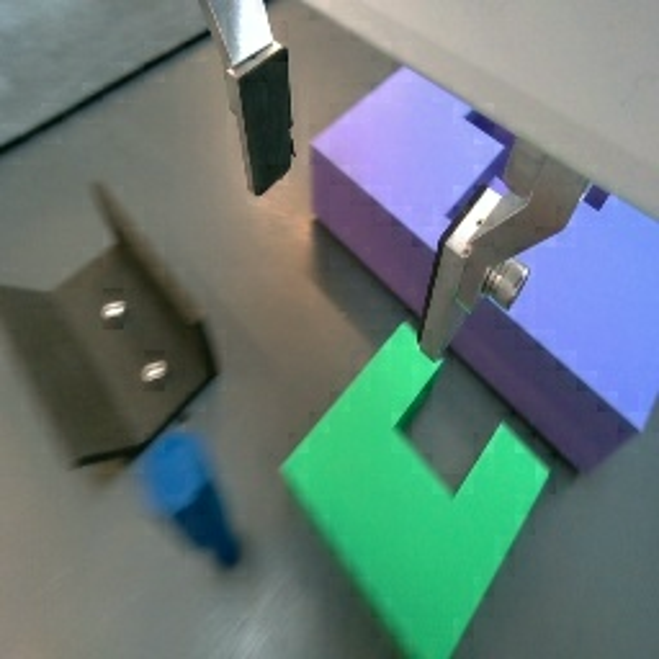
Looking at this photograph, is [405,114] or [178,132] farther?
[178,132]

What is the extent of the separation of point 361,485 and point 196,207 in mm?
220

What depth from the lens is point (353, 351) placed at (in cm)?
27.3

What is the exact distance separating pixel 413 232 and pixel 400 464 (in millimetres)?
106

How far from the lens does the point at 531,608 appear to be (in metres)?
0.208

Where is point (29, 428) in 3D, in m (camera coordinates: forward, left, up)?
(0.245, 0.181, -0.046)

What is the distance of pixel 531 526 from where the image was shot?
0.741 ft

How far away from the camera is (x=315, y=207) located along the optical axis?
314mm

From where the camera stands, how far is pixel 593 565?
218mm

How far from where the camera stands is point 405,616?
0.589 ft

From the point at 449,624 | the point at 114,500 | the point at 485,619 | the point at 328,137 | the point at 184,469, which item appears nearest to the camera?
the point at 184,469

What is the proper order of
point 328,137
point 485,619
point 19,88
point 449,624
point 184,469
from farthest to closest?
1. point 19,88
2. point 328,137
3. point 485,619
4. point 449,624
5. point 184,469

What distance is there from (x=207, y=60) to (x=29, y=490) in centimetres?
34.3

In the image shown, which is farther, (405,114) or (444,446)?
(405,114)

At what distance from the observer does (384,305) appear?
0.949ft

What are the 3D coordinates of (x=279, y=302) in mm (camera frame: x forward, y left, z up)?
(289, 31, 14)

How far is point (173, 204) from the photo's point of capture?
329mm

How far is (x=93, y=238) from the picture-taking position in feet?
1.025

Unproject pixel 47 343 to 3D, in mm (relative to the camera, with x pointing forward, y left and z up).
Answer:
(242, 167, -7)

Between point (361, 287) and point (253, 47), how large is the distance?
0.169m

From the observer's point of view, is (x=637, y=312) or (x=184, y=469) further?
(x=637, y=312)

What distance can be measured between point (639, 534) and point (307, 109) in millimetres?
352

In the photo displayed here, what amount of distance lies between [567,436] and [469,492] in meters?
0.072
